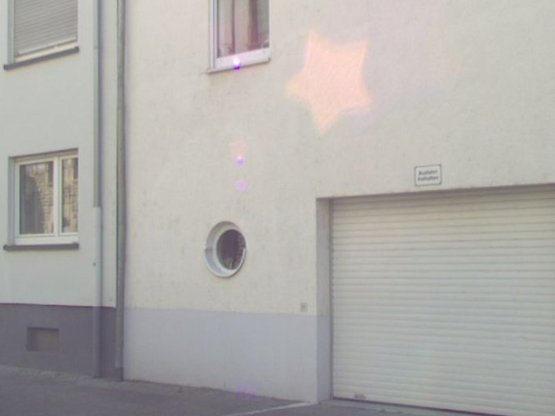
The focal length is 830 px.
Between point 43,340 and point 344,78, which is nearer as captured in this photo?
point 344,78

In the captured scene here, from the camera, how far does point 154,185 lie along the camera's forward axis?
1103 cm

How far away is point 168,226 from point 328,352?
2.76m

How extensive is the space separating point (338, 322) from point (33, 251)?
5297 millimetres

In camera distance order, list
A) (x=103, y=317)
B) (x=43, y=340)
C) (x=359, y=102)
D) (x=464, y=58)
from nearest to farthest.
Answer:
(x=464, y=58)
(x=359, y=102)
(x=103, y=317)
(x=43, y=340)

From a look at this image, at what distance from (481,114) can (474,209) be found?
969mm

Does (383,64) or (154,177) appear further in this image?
(154,177)

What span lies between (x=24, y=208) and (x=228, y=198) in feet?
14.9

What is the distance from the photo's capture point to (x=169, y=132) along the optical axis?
10.9 meters

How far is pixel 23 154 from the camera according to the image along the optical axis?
41.8ft

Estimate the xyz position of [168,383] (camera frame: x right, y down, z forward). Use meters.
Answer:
(-1.42, 2.22, 10.64)

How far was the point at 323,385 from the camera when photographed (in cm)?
948

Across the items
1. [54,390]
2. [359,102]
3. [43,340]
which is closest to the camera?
[359,102]

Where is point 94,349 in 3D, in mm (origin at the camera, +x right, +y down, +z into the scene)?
(-2563, 1914, 11404)

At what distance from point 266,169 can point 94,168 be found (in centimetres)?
304

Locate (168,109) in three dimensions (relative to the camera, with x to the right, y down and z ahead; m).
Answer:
(-1.44, -1.25, 10.96)

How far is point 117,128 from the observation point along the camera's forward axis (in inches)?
453

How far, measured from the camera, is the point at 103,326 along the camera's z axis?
37.6 feet

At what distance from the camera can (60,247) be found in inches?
474

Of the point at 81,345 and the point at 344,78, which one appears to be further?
the point at 81,345

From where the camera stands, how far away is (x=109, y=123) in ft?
38.1

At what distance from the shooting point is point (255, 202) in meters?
10.0

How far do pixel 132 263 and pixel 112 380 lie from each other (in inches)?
61.5
